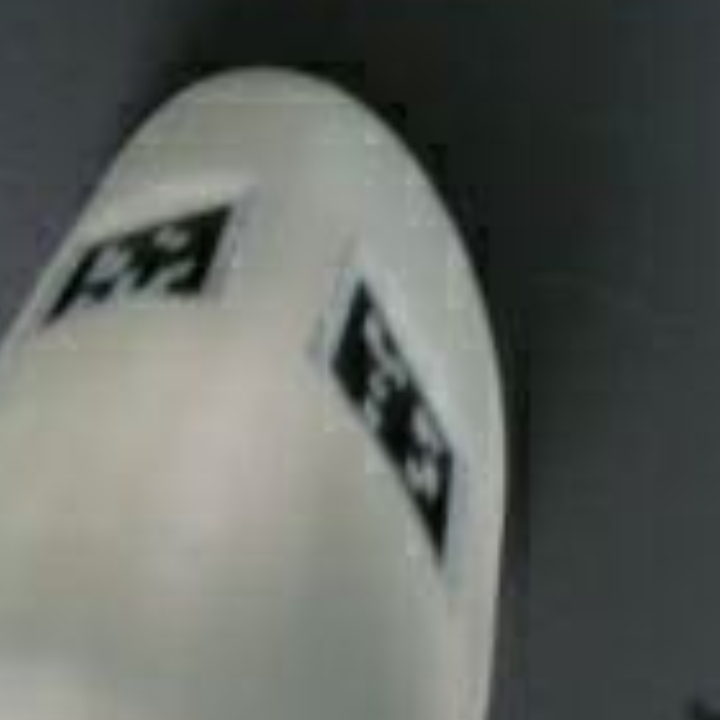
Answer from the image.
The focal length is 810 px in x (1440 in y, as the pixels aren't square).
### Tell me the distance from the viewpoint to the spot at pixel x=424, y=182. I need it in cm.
About 14.8 cm.

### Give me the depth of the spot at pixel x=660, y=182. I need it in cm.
Roughly 14.8 cm.

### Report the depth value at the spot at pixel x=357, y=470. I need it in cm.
I'd estimate 9.1 cm.

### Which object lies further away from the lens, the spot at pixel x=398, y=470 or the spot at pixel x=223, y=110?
That would be the spot at pixel x=223, y=110.

